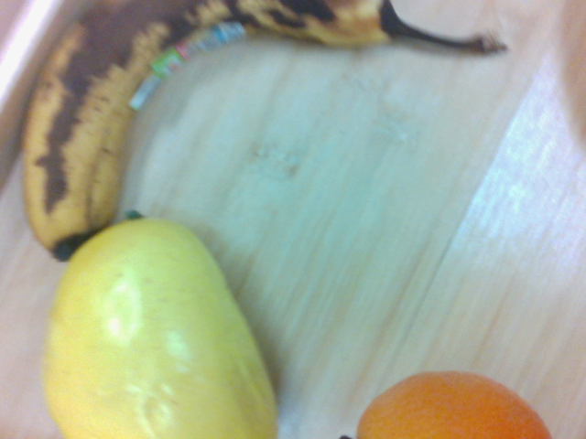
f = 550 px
Could you tell me how far apart the spot at pixel [144, 410] and the yellow oblong fruit at [157, 339] really are? Answer in m. Number only.
Answer:
0.020
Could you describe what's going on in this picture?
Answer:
Three pieces of fruit rest on a pale surface with a wood grain: a heavily browned banana along the top left, a smooth yellow fruit at the lower left, and part of an orange fruit at the bottom right. The view is slightly blurry, and the two lower fruits are cut off by the bottom edge.
Say the depth of the yellow oblong fruit at [157, 339]. Answer in m. Number only.
Answer:
0.167
So how far away from us is the spotted banana at [81, 128] in this picture? Answer in m. Number only.
Answer:
0.188
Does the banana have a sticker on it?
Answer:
Yes, a colorful one.
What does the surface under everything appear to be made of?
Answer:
Light wood, or something wood-look.
